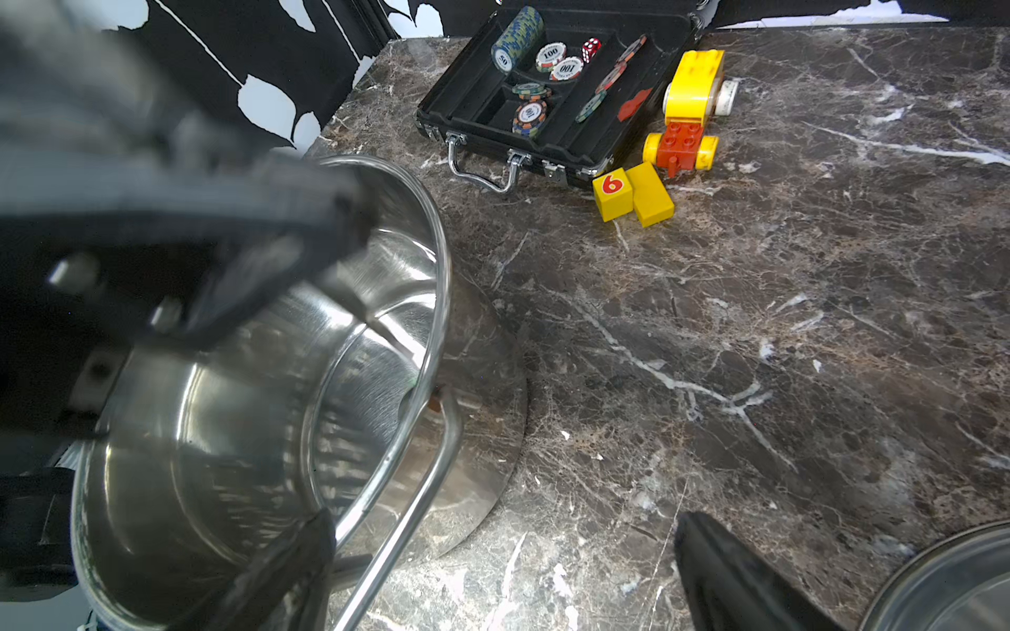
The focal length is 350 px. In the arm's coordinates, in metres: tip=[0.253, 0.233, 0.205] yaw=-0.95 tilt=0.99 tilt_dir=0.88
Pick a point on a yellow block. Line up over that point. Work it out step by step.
Yellow block: at (612, 191)
Going straight down, the gripper lands at: (597, 525)
Gap right in the image ≈ 0.046 m
Gap up in the image ≈ 0.257 m
Image right, in the arm's axes = (cos(yaw), sin(yaw)) = (cos(-0.95), sin(-0.95)) = (0.582, -0.813)
Image up, in the arm's axes = (-sin(yaw), cos(yaw)) = (0.813, 0.582)
Move = gap right × image right + gap up × image up = 0.046 × (0.582, -0.813) + 0.257 × (0.813, 0.582) = (0.236, 0.112) m
Target = tip + move = (0.253, 0.233) + (0.236, 0.112) = (0.489, 0.345) m
Length of the move = √(0.236² + 0.112²) = 0.261 m
Lined up to begin with (within 0.02 m)? 0.261 ≥ 0.02, so no
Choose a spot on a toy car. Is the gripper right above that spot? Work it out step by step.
Toy car: at (690, 109)
Going straight down, the gripper lands at: (597, 525)
Gap right in the image ≈ 0.119 m
Gap up in the image ≈ 0.295 m
Image right, in the arm's axes = (cos(yaw), sin(yaw)) = (cos(-0.95), sin(-0.95)) = (0.582, -0.813)
Image up, in the arm's axes = (-sin(yaw), cos(yaw)) = (0.813, 0.582)
Move = gap right × image right + gap up × image up = 0.119 × (0.582, -0.813) + 0.295 × (0.813, 0.582) = (0.309, 0.075) m
Target = tip + move = (0.253, 0.233) + (0.309, 0.075) = (0.562, 0.308) m
Length of the move = √(0.309² + 0.075²) = 0.318 m
Lined up (within 0.02 m)? 0.318 ≥ 0.02, so no
